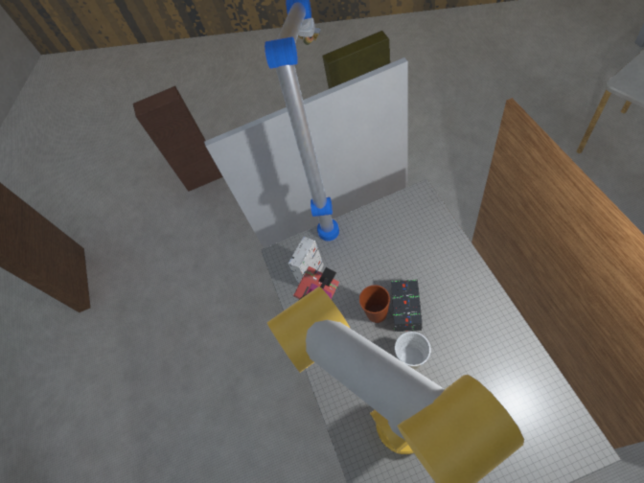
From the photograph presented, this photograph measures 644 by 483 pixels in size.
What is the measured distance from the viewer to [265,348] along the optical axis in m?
2.22

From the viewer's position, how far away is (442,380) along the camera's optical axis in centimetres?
123.0

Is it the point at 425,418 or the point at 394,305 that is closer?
the point at 425,418

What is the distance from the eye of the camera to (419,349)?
1273 millimetres

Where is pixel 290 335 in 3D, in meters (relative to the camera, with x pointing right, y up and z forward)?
(-0.052, -0.156, 0.746)

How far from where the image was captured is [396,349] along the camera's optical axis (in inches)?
47.37

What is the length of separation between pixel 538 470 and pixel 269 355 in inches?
52.85

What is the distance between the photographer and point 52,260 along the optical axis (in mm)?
2306

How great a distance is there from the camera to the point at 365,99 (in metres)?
1.39

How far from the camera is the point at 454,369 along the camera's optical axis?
1.24 m

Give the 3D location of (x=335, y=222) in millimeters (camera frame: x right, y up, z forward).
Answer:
(46, 62, 1493)

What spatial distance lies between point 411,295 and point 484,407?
75.0cm

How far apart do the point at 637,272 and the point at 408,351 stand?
23.92 inches

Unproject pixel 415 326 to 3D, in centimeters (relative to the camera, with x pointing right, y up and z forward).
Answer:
(26.1, -23.7, 127.4)

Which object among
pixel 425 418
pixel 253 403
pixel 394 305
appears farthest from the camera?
pixel 253 403

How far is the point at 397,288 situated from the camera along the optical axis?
1.31 meters

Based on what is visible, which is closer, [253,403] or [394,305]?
[394,305]

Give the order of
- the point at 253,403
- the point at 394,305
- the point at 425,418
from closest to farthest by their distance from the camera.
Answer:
the point at 425,418, the point at 394,305, the point at 253,403

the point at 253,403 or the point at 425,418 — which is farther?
the point at 253,403

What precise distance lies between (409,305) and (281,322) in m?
0.61

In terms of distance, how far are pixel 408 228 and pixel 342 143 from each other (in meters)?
0.36

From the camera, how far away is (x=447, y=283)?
1365mm

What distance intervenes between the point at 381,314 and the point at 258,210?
2.043 feet
